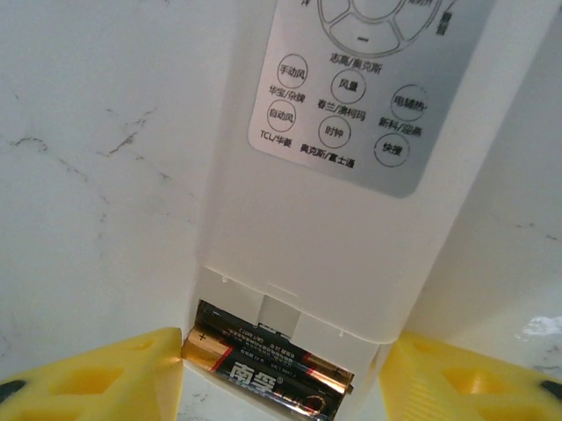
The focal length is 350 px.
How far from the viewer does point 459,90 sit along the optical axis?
5.8cm

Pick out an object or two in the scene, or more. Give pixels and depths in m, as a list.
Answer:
- remote [351, 220]: 0.069 m

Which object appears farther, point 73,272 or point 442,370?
point 73,272

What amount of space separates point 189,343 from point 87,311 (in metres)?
0.065

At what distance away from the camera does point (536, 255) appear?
0.075 meters

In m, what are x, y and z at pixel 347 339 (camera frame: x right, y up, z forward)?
(0.015, -0.028, 0.077)

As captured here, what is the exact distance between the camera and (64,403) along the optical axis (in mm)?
57

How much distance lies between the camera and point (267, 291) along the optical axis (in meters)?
0.080

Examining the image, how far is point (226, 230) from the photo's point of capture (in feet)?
0.262

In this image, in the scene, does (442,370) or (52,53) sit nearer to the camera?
(442,370)

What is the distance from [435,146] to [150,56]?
0.259 feet

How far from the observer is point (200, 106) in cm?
9.4

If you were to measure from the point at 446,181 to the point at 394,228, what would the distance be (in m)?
0.013

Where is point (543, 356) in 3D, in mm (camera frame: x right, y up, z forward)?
(62, -34, 80)

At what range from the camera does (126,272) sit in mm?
120

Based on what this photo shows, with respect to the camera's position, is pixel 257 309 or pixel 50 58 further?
pixel 50 58

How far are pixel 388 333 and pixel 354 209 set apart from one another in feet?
0.094

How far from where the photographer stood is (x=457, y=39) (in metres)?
0.056
